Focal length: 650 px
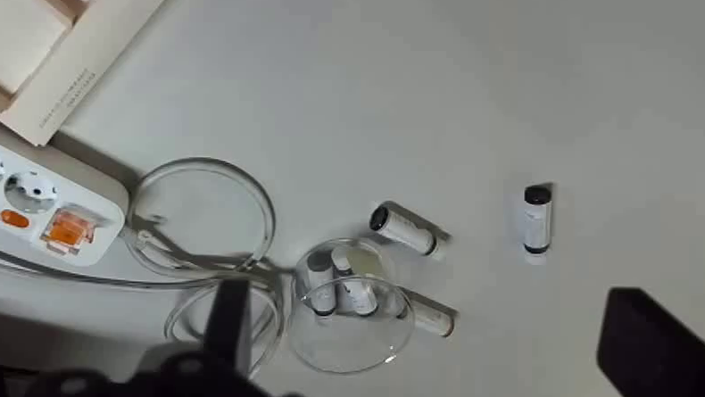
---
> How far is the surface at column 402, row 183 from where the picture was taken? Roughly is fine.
Approximately 0.64 m.
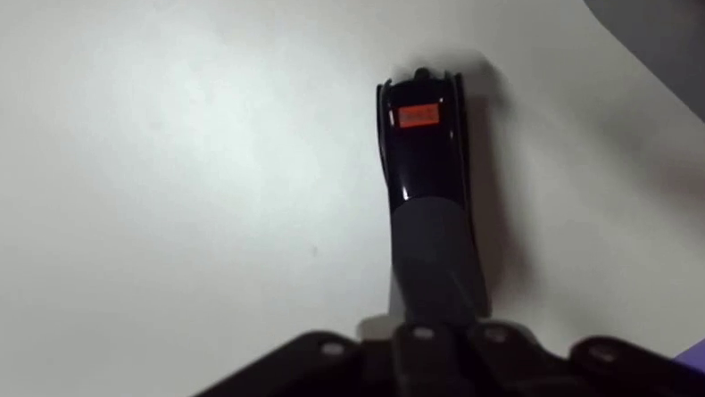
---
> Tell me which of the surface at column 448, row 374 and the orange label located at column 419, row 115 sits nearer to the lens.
The surface at column 448, row 374.
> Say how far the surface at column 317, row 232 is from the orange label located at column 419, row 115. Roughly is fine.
Approximately 0.09 m.
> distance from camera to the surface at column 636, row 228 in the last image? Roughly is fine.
Approximately 0.29 m.
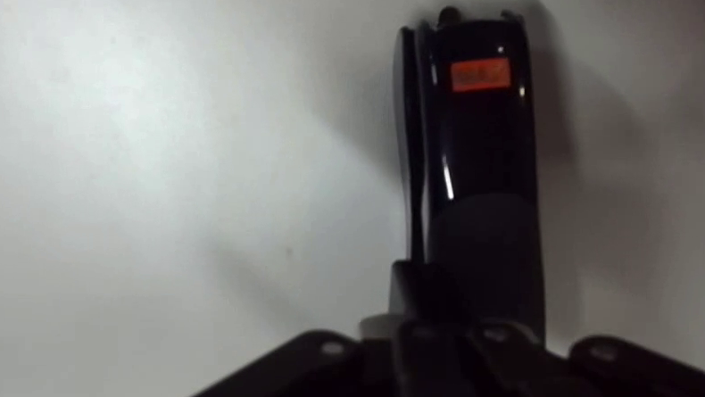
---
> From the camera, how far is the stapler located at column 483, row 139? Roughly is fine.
Approximately 0.18 m.
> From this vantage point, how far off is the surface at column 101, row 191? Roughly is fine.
Approximately 0.23 m.
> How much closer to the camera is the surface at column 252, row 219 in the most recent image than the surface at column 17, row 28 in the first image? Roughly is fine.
0.24 m.
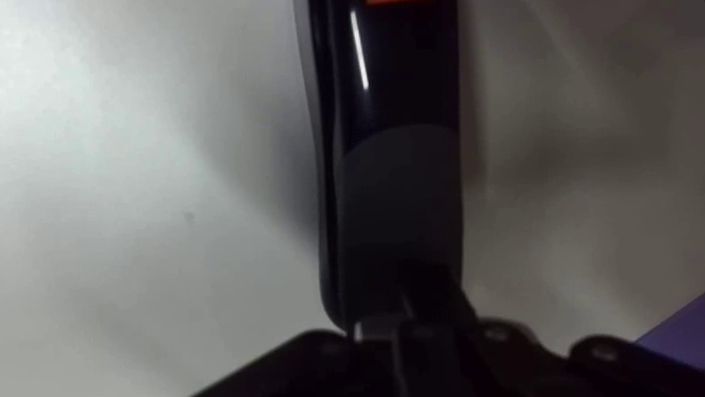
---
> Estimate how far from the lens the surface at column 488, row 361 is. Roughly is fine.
Approximately 0.12 m.
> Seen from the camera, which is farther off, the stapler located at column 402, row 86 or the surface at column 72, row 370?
The surface at column 72, row 370.
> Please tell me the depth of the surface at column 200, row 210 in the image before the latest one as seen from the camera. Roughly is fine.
Approximately 0.23 m.
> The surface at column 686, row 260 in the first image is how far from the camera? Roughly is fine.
Approximately 0.77 m.
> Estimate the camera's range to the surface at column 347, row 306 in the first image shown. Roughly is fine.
Approximately 0.70 m.
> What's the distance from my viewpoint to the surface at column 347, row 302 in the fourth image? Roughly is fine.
Approximately 0.17 m.
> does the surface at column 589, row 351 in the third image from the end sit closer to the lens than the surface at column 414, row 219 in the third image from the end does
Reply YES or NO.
YES.
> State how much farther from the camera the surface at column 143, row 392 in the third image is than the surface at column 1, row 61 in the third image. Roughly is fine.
Approximately 0.04 m.
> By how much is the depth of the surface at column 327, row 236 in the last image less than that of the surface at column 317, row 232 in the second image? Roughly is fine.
0.15 m.
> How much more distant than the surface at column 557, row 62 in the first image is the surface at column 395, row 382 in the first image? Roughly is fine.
Approximately 0.20 m.
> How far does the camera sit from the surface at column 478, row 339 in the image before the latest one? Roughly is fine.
Approximately 0.13 m.
